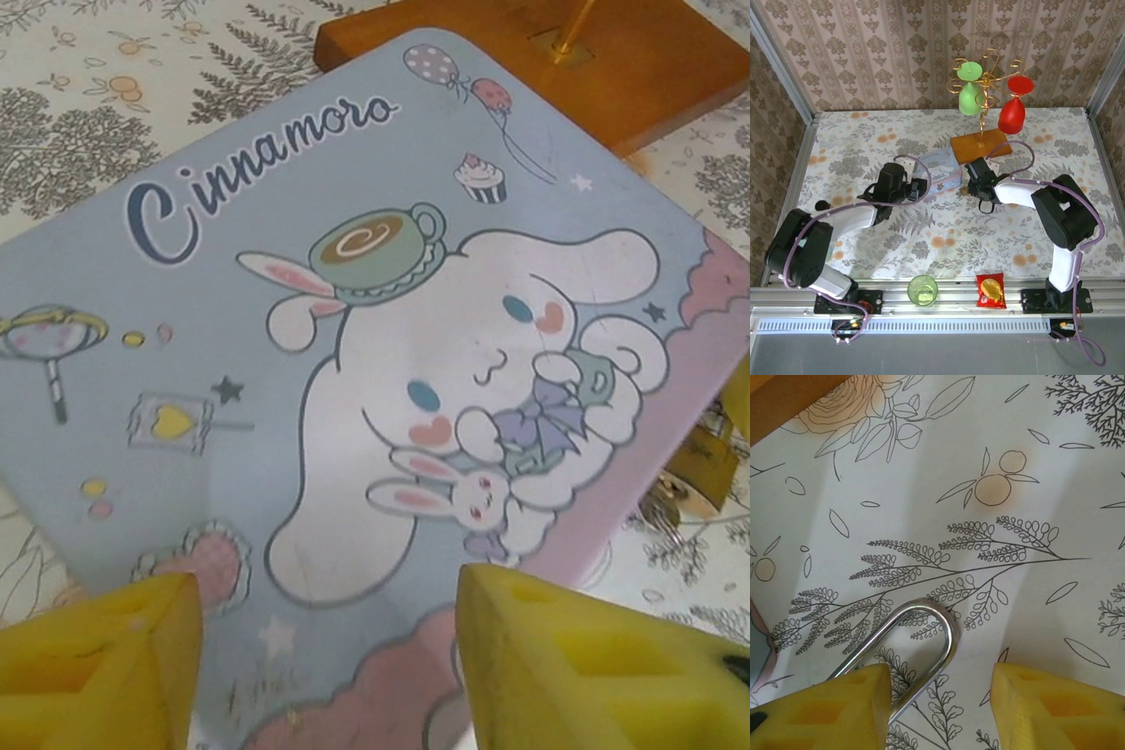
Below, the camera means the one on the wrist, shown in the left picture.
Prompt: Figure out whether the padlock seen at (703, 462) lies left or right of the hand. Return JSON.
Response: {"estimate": "right"}

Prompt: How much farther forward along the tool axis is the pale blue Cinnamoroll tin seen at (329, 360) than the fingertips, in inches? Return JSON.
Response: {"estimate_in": 1.8}

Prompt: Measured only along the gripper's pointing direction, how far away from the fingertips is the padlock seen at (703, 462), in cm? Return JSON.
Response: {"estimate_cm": 9.9}

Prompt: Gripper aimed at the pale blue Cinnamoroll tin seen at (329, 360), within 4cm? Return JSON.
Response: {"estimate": true}

